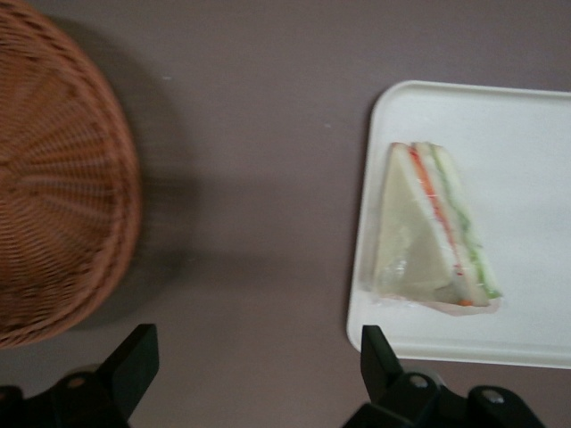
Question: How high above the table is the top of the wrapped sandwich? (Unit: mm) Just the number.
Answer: 92

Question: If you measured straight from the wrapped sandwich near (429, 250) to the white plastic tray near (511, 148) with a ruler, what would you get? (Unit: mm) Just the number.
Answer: 132

